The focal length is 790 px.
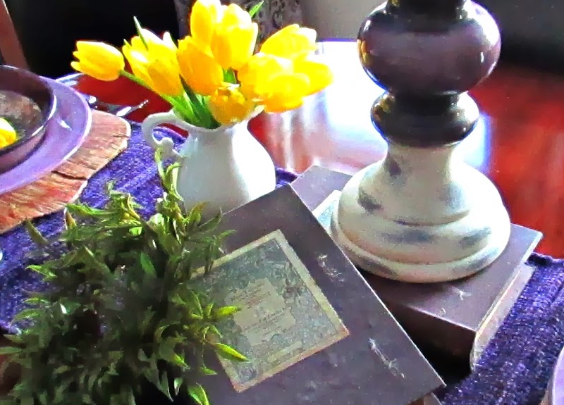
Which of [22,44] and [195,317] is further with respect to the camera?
[22,44]

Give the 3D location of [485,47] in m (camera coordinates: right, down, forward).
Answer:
(0.15, -0.12, 0.58)

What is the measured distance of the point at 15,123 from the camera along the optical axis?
3.09 ft

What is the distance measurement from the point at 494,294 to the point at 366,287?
115mm

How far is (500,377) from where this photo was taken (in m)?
0.61

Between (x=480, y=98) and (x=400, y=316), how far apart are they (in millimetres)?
491

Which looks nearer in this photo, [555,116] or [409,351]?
[409,351]

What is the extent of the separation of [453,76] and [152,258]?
10.2 inches

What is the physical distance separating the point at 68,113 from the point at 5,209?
0.17 meters

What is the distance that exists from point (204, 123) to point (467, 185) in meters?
0.23

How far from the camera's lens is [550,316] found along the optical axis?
0.66m

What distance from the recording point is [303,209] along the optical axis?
63 cm

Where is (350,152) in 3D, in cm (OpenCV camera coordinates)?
(8, -6, 92)

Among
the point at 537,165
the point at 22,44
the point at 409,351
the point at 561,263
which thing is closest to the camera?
the point at 409,351

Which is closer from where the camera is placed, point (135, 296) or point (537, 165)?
point (135, 296)

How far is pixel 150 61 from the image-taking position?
65 centimetres

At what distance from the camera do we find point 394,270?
0.64 metres

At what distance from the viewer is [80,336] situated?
591 millimetres

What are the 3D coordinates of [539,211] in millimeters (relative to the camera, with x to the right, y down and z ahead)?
(269, 10, 798)

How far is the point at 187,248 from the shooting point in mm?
586

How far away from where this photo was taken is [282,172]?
2.89 feet

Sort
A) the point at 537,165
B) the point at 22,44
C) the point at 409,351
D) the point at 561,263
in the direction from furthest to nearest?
the point at 22,44
the point at 537,165
the point at 561,263
the point at 409,351

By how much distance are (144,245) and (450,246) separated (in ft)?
0.78
